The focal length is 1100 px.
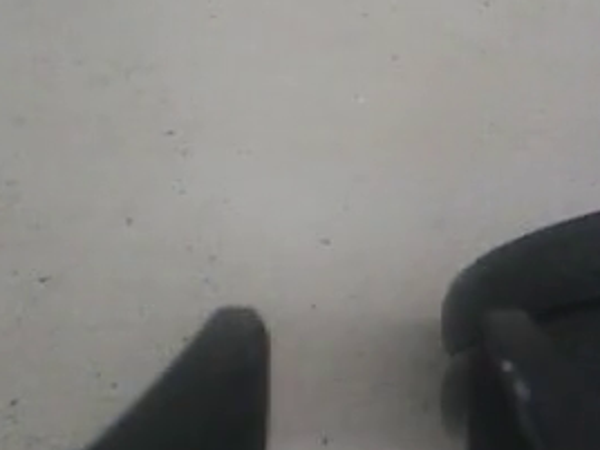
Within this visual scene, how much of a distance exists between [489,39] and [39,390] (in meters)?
0.135

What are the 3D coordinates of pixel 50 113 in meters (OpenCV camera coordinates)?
(-0.049, -0.022, 0.224)

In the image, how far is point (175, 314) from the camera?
0.226 metres

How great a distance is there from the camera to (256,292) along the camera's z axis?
23.4 centimetres

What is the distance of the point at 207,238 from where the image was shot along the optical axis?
23.2 centimetres

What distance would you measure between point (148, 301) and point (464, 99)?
0.302ft

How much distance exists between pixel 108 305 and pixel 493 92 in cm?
10.8

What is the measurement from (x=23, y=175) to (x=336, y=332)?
0.072 m

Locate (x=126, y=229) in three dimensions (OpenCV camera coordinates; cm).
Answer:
(-3.4, 0.1, 22.6)

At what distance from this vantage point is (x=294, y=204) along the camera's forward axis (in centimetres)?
24.1

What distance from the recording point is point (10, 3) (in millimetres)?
225

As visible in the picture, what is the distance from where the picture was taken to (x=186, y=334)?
22.7 centimetres

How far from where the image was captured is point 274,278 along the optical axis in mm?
236

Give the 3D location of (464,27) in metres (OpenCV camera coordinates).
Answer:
(0.041, -0.049, 0.269)

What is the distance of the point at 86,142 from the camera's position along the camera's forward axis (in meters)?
0.226

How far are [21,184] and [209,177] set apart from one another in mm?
38

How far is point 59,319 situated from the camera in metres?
0.218

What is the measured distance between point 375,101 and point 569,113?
0.056m
